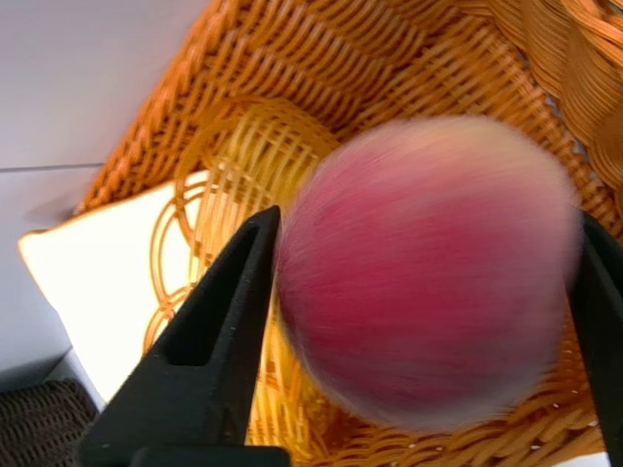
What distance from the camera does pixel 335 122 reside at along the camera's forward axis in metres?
0.24

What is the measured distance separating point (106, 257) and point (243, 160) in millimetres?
83

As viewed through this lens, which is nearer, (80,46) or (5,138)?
(80,46)

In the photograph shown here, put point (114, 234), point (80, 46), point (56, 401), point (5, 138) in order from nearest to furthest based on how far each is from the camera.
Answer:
point (80, 46) < point (5, 138) < point (114, 234) < point (56, 401)

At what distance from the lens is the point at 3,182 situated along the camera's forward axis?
0.22 m

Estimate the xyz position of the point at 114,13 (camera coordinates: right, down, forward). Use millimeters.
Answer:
(-67, -76, 172)

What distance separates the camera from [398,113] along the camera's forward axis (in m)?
0.23

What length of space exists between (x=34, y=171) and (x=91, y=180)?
0.03 m

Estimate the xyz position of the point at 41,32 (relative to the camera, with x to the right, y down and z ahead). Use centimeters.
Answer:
(-8.6, -6.5, 16.4)

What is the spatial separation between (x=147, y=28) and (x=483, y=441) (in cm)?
18.9

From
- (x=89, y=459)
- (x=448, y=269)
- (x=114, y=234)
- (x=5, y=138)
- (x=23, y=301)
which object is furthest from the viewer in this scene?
(x=23, y=301)

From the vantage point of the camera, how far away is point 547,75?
167mm

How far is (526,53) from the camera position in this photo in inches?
6.98

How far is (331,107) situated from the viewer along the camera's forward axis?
0.23m

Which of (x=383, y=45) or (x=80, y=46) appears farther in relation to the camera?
(x=383, y=45)

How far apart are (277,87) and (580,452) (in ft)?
0.59

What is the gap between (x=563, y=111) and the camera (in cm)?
17.1

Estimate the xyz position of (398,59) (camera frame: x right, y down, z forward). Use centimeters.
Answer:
(4.0, -8.0, 21.4)

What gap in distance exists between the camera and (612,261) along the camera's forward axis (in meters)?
0.09

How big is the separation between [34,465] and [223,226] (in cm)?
37.0

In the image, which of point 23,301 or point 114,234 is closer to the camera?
point 114,234

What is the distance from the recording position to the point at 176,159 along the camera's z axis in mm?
230

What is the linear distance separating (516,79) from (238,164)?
119mm
